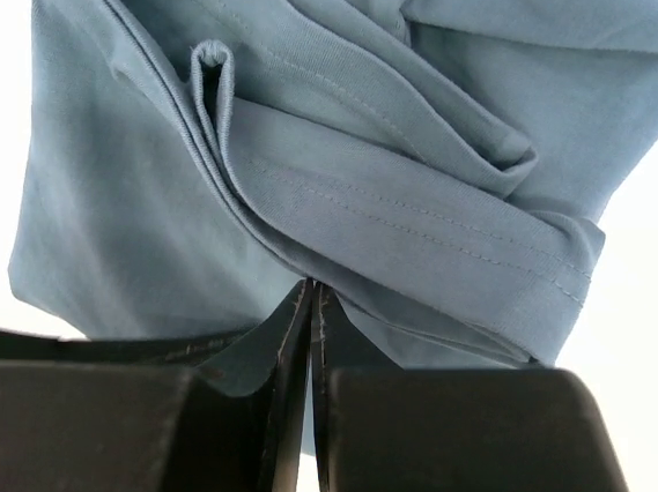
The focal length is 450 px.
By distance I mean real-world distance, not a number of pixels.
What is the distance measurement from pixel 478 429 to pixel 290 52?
0.411 feet

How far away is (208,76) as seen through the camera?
13.5 centimetres

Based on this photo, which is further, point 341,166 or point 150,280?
point 150,280

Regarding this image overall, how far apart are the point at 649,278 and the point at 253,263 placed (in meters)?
0.14

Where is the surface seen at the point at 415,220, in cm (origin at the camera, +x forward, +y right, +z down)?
(12.9, 2.5, -0.7)

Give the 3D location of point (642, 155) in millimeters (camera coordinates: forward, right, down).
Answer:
(126, 89, -26)

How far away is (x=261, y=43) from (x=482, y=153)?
74mm

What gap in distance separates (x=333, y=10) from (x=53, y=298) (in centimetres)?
16.8

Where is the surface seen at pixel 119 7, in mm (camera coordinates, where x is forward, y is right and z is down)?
(135, -63, -72)

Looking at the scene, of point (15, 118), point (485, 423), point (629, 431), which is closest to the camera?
point (485, 423)

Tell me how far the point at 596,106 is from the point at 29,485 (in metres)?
0.15

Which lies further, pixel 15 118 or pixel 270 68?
pixel 15 118

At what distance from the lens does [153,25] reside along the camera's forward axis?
149mm

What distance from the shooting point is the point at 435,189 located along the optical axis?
0.423ft

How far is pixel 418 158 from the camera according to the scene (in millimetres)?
134

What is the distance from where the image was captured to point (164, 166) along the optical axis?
0.17m

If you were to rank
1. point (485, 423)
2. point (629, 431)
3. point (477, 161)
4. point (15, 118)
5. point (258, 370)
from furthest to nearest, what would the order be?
1. point (15, 118)
2. point (629, 431)
3. point (477, 161)
4. point (258, 370)
5. point (485, 423)

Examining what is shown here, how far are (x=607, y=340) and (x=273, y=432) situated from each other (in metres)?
0.15

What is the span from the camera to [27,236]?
0.19m

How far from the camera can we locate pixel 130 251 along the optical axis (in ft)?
0.61

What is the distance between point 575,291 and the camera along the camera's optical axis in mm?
128

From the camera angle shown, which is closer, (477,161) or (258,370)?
(258,370)

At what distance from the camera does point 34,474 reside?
0.096 ft
